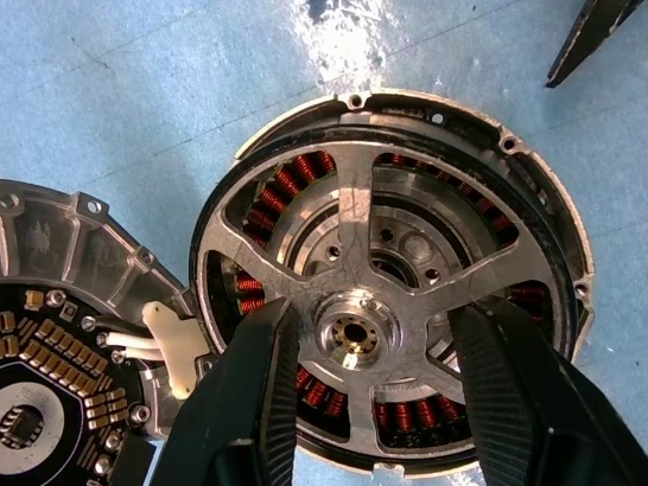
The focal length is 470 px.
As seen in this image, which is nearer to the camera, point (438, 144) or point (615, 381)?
point (438, 144)

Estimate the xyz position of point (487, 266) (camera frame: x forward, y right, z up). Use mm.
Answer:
(95, 34, -5)

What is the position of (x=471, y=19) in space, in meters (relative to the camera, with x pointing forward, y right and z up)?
(0.132, 0.042, 0.064)

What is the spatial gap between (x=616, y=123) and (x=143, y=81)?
5.77 inches

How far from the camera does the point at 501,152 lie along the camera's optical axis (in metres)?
0.111

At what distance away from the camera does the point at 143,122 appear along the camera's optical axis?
0.526 feet

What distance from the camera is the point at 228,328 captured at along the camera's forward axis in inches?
4.71

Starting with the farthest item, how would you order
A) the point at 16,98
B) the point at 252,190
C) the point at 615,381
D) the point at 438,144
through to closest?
the point at 16,98 > the point at 615,381 > the point at 252,190 > the point at 438,144

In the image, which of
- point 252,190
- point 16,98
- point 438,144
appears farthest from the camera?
point 16,98

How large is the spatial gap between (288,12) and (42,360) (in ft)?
0.384

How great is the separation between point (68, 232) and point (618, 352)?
14.8cm

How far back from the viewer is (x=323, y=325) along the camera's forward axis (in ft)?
0.344

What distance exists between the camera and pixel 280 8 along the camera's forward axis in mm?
145

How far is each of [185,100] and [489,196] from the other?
0.108 metres

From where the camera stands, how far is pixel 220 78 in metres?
0.152

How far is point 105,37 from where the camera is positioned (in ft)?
0.524

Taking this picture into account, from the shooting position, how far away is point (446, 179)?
10.4 cm

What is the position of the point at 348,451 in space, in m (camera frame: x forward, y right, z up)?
(0.127, 0.007, -0.057)

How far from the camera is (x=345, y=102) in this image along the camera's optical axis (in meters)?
0.099

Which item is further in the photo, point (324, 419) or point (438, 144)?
point (324, 419)

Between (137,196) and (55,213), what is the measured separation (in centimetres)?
6.5

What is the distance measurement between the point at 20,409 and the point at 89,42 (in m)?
0.125

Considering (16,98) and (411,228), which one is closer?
(411,228)
